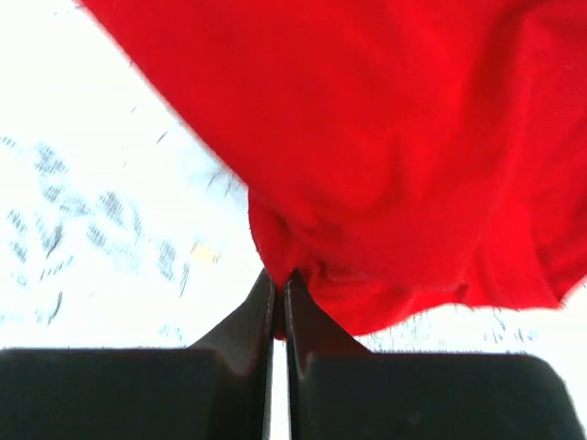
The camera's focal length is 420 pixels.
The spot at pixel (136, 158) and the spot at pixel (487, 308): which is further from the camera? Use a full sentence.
When the spot at pixel (136, 158) and the spot at pixel (487, 308) are compared by camera distance, the farther is the spot at pixel (487, 308).
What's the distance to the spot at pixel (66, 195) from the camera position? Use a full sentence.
Measured from the camera, the spot at pixel (66, 195) is 18.3 cm away.
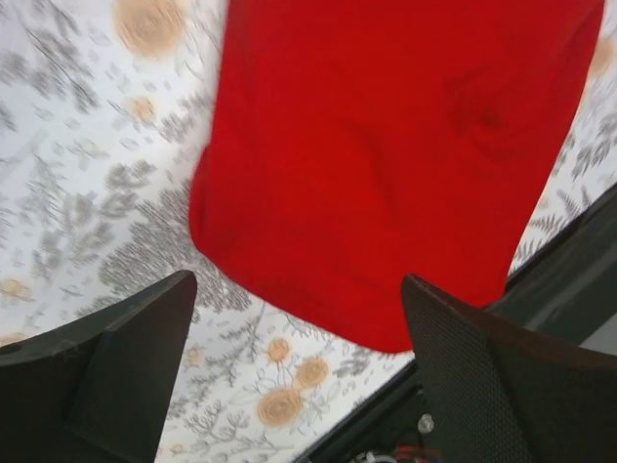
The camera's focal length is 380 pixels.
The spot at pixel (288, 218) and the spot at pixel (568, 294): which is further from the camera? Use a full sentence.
When the spot at pixel (288, 218) and the spot at pixel (568, 294) are compared by camera distance, the farther is the spot at pixel (568, 294).
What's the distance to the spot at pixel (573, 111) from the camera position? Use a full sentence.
Measured from the camera, the spot at pixel (573, 111) is 32.6 cm away.
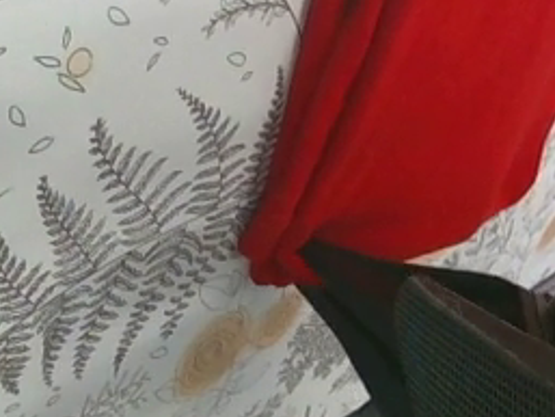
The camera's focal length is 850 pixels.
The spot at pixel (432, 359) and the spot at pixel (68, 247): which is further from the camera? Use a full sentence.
When the spot at pixel (432, 359) and the spot at pixel (68, 247) are compared by camera distance, the farther is the spot at pixel (68, 247).
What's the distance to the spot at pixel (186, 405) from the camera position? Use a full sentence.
Measured from the camera, the spot at pixel (186, 405) is 32.8 cm away.
